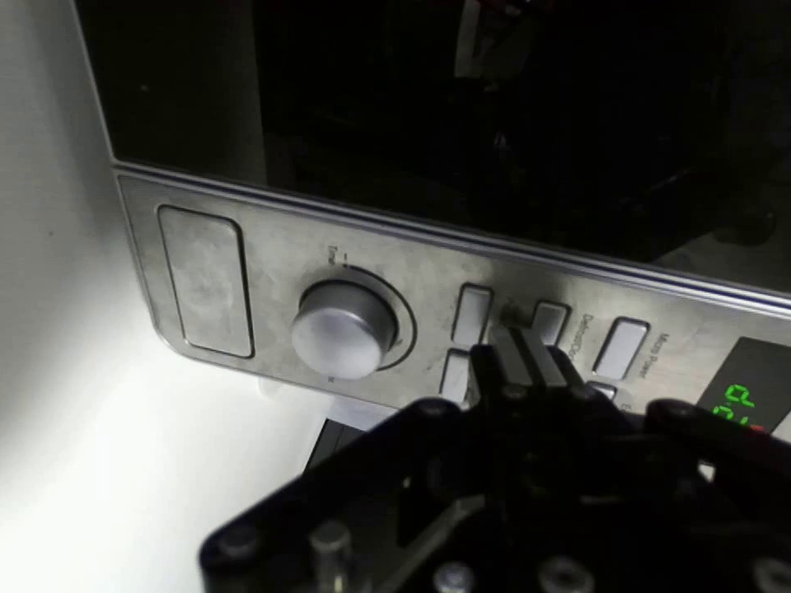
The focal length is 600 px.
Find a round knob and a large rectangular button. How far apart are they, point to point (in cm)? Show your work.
Round knob: pixel (345, 318), depth: about 17.8 cm
Large rectangular button: pixel (203, 237), depth: about 18.5 cm
Difference in the image plane: about 5.1 cm
Depth difference = 18.5 - 17.8 = 0.7 cm
Total distance = sqrt(difference in the image plane^2 + depth difference^2) = sqrt(5.1^2 + 0.7^2) = 5.1 cm
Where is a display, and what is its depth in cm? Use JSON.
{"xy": [766, 375], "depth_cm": 16.7}
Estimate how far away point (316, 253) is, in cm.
17.9
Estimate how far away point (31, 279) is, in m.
0.175
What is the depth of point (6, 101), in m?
0.153
